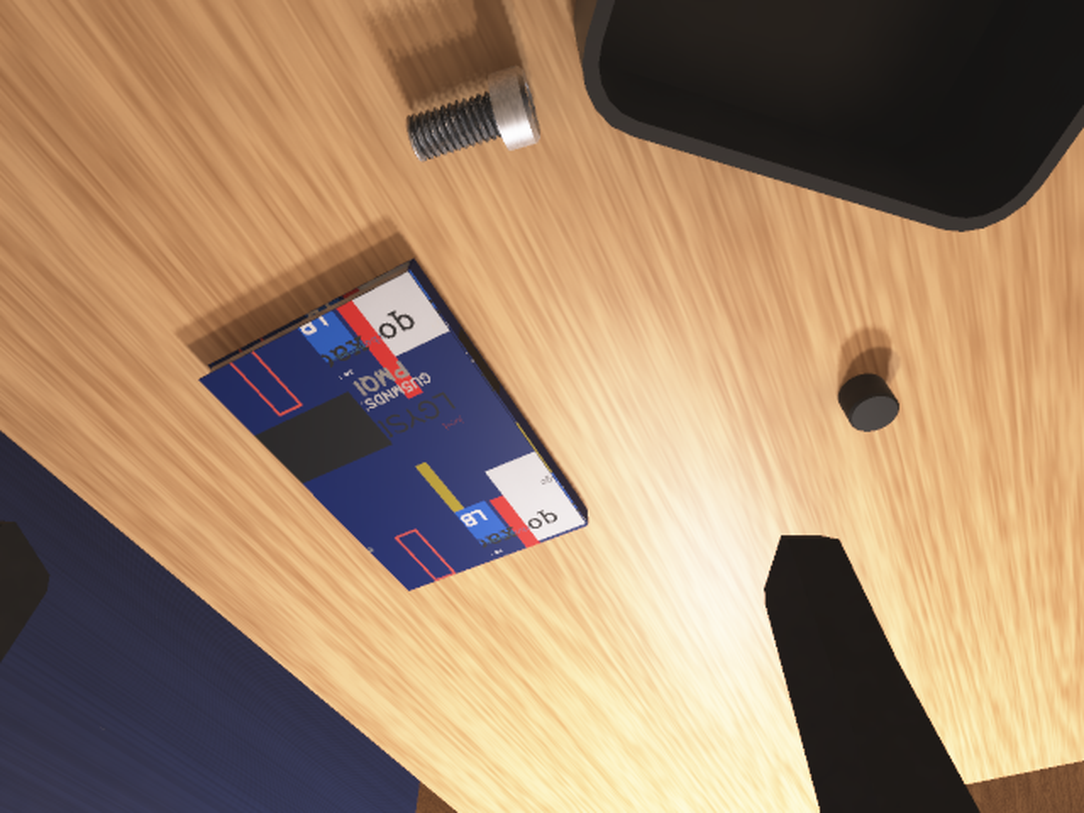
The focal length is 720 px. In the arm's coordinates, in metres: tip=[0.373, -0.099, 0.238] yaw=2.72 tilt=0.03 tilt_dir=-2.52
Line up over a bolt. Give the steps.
Bolt: at (478, 119)
Spot straight below the gripper: (494, 94)
Offset right in the picture ≈ -0.007 m
Offset up in the picture ≈ -0.011 m
Picture right, in the arm's axes = (cos(yaw), sin(yaw)) = (cos(2.72), sin(2.72)) = (-0.912, 0.409)
Picture up, in the arm's axes = (-sin(yaw), cos(yaw)) = (-0.409, -0.912)
Move = offset right · picture right + offset up · picture up = -0.007 · (-0.912, 0.409) + (-0.011) · (-0.409, -0.912) = (0.011, 0.007) m
Goal = tip + move = (0.373, -0.099) + (0.011, 0.007) = (0.384, -0.092) m
Distance to move = √(0.011² + 0.007²) = 0.013 m
Lined up to begin with (within 0.02 m)? 0.013 < 0.02, so yes
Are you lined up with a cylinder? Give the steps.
Cylinder: at (868, 402)
Spot straight below the gripper: (494, 94)
Offset right in the picture ≈ 0.196 m
Offset up in the picture ≈ -0.154 m
Picture right, in the arm's axes = (cos(yaw), sin(yaw)) = (cos(2.72), sin(2.72)) = (-0.912, 0.409)
Picture up, in the arm's axes = (-sin(yaw), cos(yaw)) = (-0.409, -0.912)
Move = offset right · picture right + offset up · picture up = 0.196 · (-0.912, 0.409) + (-0.154) · (-0.409, -0.912) = (-0.116, 0.221) m
Goal = tip + move = (0.373, -0.099) + (-0.116, 0.221) = (0.257, 0.122) m
Distance to move = √((-0.116)² + 0.221²) = 0.250 m
Lined up (within 0.02 m)? 0.250 ≥ 0.02, so no
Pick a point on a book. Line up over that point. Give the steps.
Book: at (400, 431)
Spot straight below the gripper: (494, 94)
Offset right in the picture ≈ -0.058 m
Offset up in the picture ≈ -0.183 m
Picture right, in the arm's axes = (cos(yaw), sin(yaw)) = (cos(2.72), sin(2.72)) = (-0.912, 0.409)
Picture up, in the arm's axes = (-sin(yaw), cos(yaw)) = (-0.409, -0.912)
Move = offset right · picture right + offset up · picture up = -0.058 · (-0.912, 0.409) + (-0.183) · (-0.409, -0.912) = (0.128, 0.143) m
Goal = tip + move = (0.373, -0.099) + (0.128, 0.143) = (0.501, 0.044) m
Distance to move = √(0.128² + 0.143²) = 0.192 m
Lined up to begin with (within 0.02 m)? 0.192 ≥ 0.02, so no
